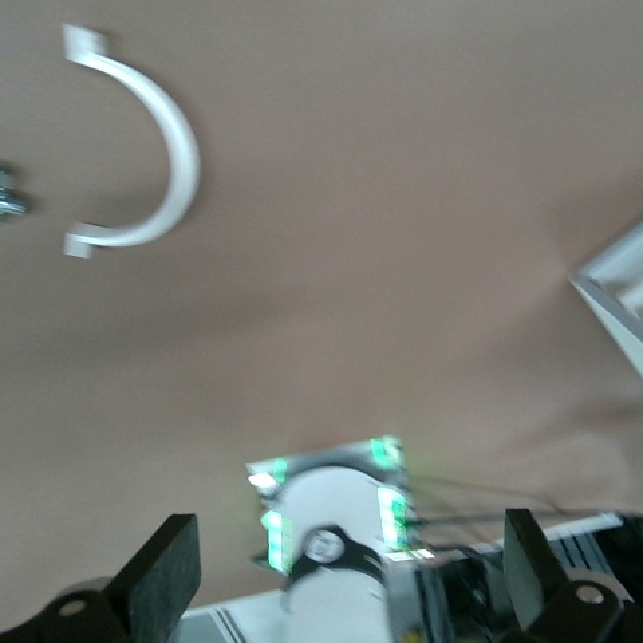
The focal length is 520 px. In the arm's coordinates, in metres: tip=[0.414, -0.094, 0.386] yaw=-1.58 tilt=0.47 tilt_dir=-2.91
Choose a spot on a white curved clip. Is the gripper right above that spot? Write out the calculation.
White curved clip: at (83, 43)
Spot straight below the gripper: (325, 185)
Offset right in the image ≈ -0.183 m
Offset up in the image ≈ 0.125 m
Image right, in the arm's axes = (cos(yaw), sin(yaw)) = (cos(-1.58), sin(-1.58)) = (-0.009, -1.000)
Image up, in the arm's axes = (-sin(yaw), cos(yaw)) = (1.000, -0.009)
Move = offset right × image right + offset up × image up = -0.183 × (-0.009, -1.000) + 0.125 × (1.000, -0.009) = (0.127, 0.182) m
Target = tip + move = (0.414, -0.094) + (0.127, 0.182) = (0.541, 0.088) m
Distance to move = √(0.127² + 0.182²) = 0.222 m
Lined up (within 0.02 m)? 0.222 ≥ 0.02, so no
